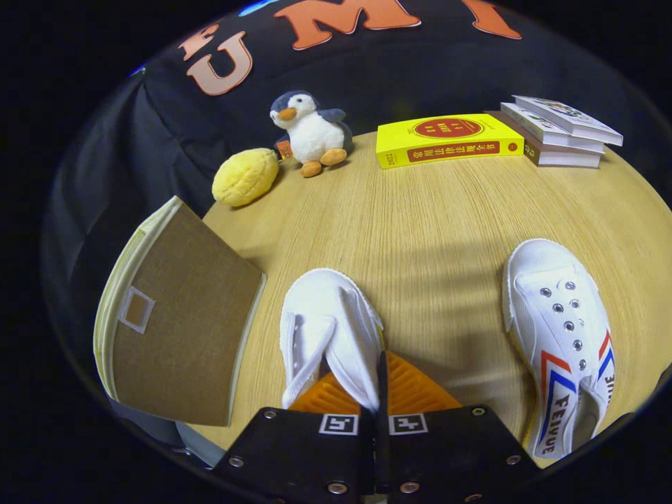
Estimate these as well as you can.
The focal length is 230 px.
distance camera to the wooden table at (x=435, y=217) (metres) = 0.26
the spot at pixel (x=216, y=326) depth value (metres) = 0.22
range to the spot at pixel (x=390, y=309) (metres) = 0.21
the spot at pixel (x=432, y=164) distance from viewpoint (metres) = 0.34
